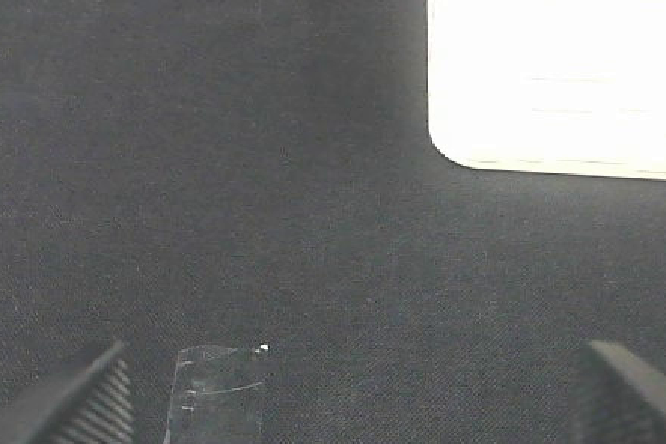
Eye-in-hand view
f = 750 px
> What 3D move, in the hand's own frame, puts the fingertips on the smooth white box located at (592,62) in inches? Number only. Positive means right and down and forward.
5.1, 0.0, 11.3
